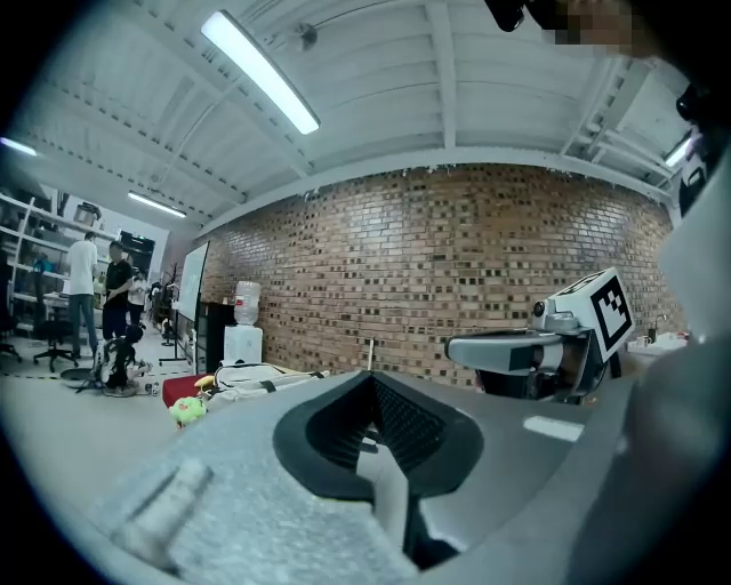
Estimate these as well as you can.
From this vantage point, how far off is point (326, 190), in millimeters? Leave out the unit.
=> 1762
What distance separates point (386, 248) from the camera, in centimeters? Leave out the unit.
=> 141.1
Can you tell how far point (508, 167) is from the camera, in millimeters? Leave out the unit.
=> 1135
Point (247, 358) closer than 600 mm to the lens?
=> no
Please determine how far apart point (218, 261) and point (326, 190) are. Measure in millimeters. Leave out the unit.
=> 2276
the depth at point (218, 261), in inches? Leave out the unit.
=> 94.7
